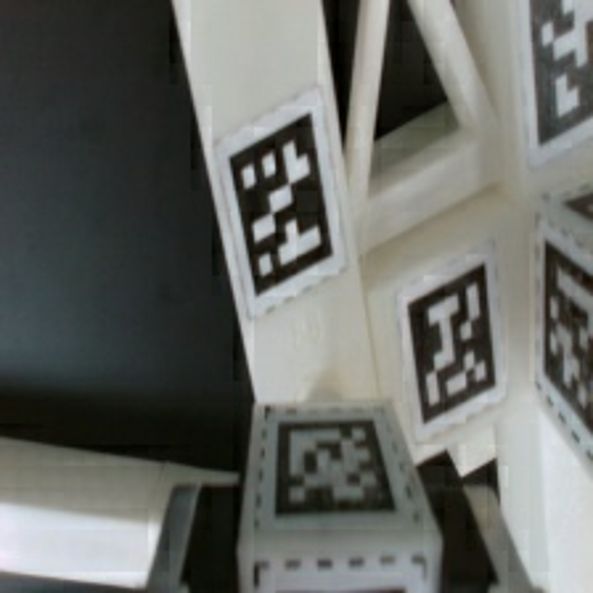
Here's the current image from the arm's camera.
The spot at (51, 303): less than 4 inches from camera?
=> nope
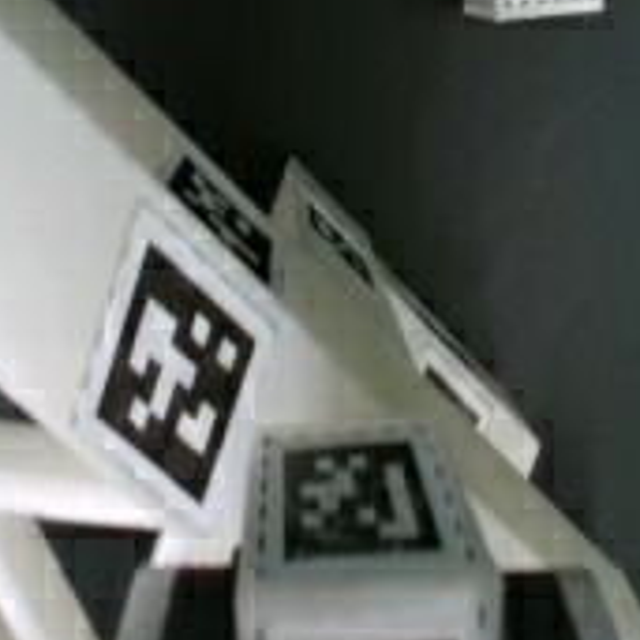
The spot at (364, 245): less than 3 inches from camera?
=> nope
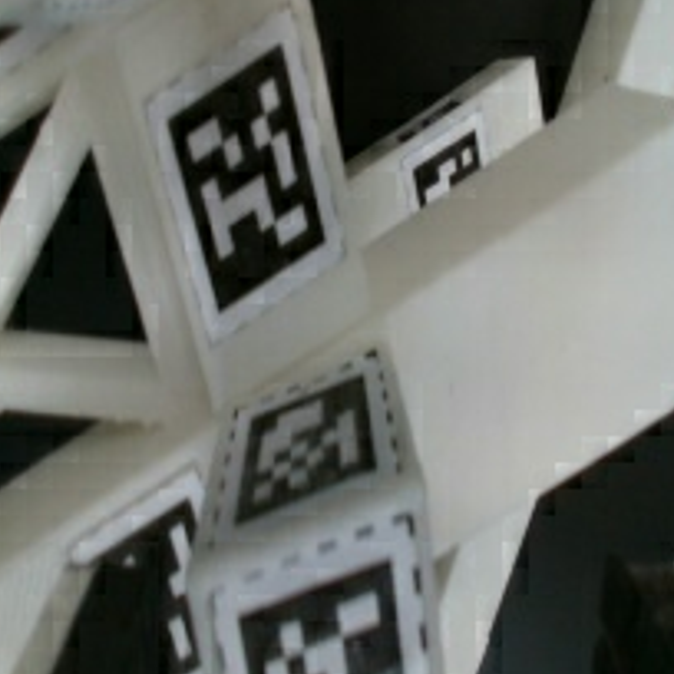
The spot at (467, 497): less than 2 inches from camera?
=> nope
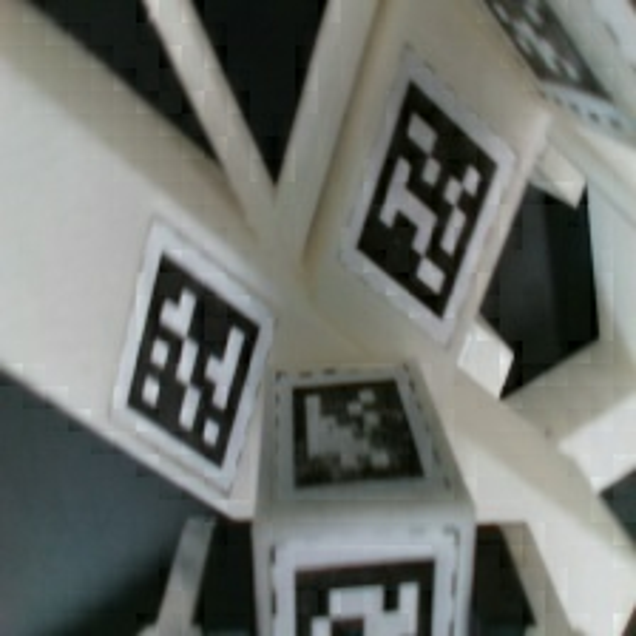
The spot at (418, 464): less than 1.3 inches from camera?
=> nope
